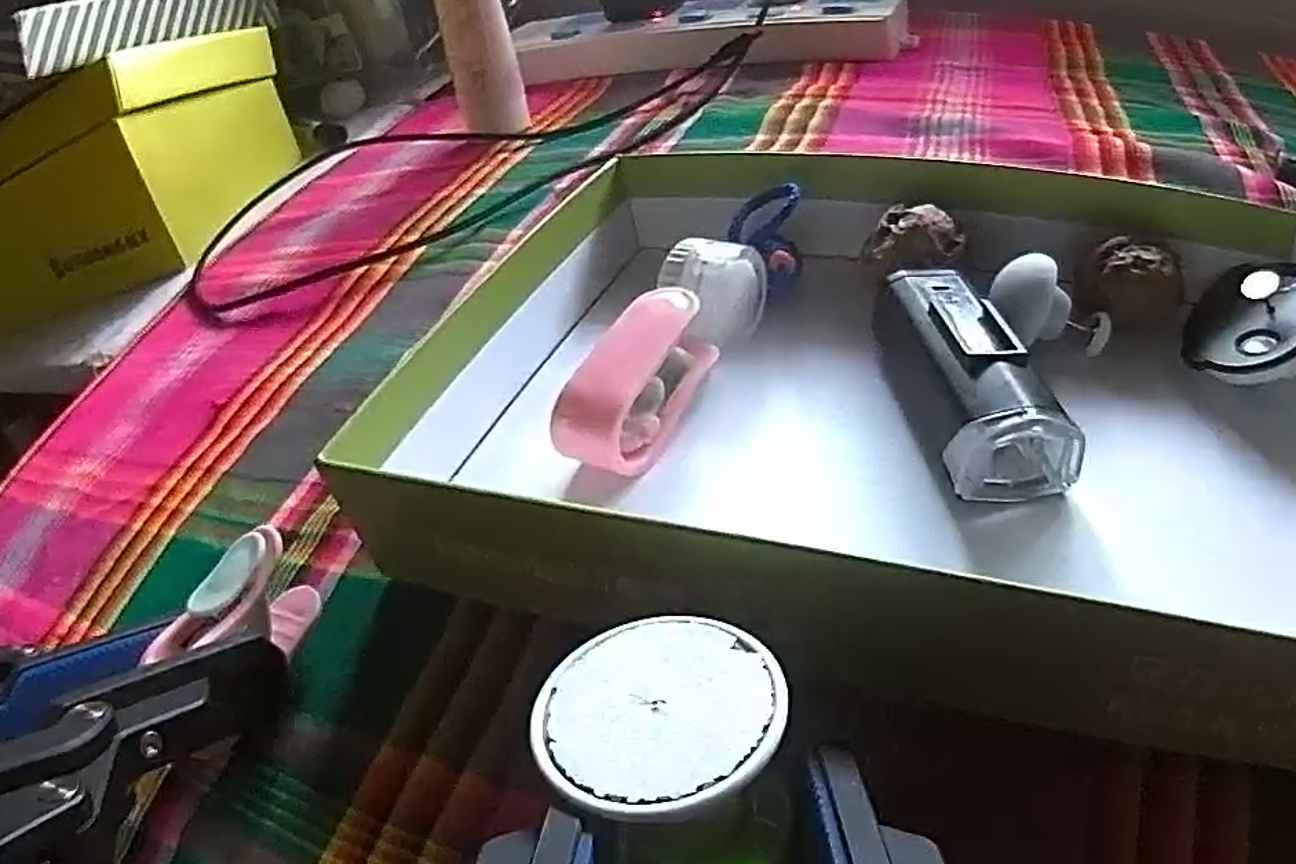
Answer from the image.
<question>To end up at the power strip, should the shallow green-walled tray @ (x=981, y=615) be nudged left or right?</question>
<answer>left</answer>
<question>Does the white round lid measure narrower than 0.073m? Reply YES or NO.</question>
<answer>YES</answer>
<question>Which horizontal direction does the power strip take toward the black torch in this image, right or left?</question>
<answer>right</answer>
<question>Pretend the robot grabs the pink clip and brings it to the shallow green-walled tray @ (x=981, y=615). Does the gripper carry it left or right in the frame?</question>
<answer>right</answer>
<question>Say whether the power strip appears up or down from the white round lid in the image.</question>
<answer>up</answer>
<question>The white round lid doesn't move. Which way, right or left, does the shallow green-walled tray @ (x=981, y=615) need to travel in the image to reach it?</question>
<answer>left</answer>
